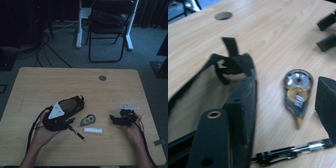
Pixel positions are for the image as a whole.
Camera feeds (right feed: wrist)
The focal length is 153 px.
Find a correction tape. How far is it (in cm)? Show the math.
Location: (297, 93)
Edges: (285, 98), (308, 98)
Apparent size = 308 − 285 = 23 px
Physical size ≈ 3.5 cm
Distance from the camera = focal length × physical size / apparent size = 153 × 3.5 / 23 = 23.3 cm
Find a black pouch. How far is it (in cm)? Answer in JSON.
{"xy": [229, 74], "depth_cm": 24.8}
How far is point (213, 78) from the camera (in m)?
0.276
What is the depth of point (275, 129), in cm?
21.3
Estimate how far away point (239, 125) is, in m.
0.077
